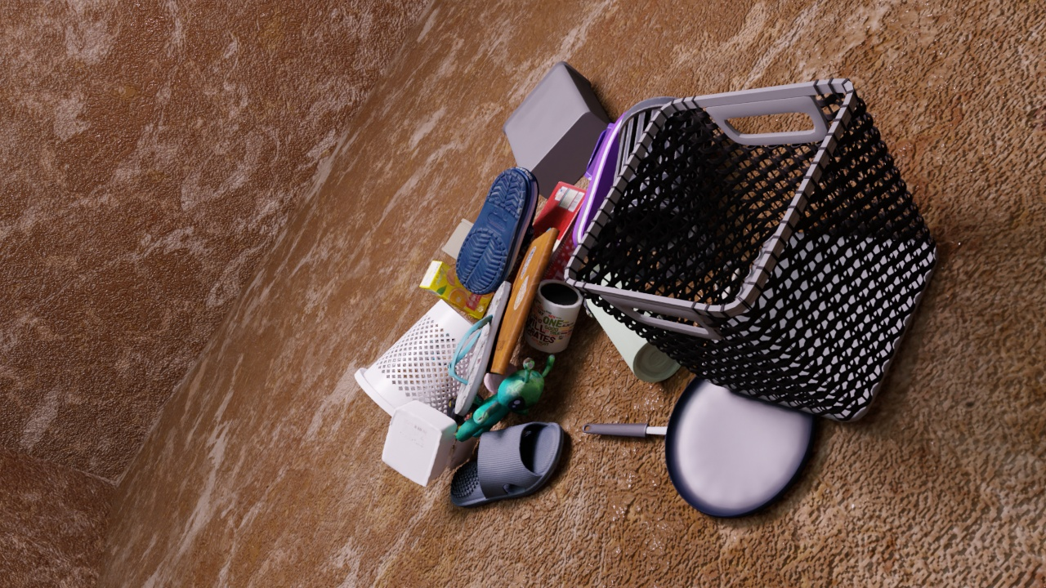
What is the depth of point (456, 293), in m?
1.41
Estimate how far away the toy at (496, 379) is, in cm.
125.3
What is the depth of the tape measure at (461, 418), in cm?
127.6
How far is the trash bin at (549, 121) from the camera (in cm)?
145.6
